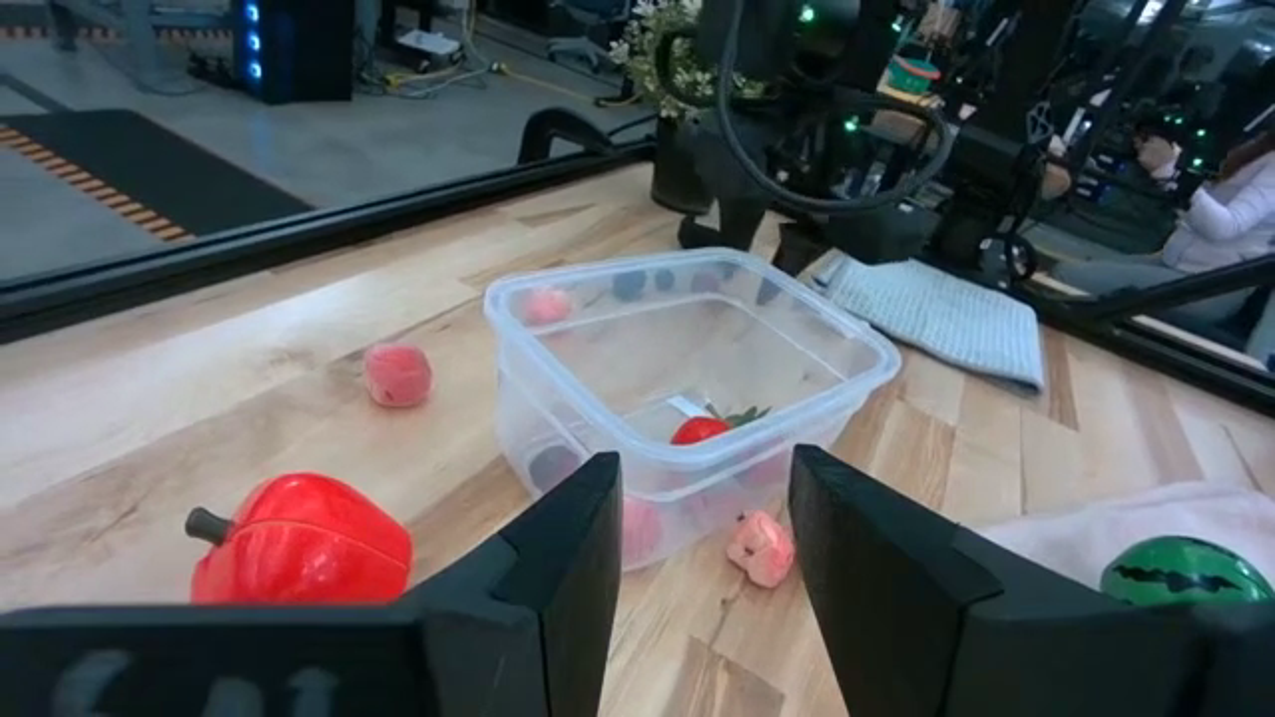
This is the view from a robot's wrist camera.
[request] Which of the red pepper at column 311, row 546 or the pink berry at column 395, row 369 would a wiper moving downward from the image's top border reach sooner?
[reply] the pink berry
[request] If a banner gradually covered the image from the top down, which of the red pepper at column 311, row 546 or the pink berry at column 395, row 369 would be hidden first?
[reply] the pink berry
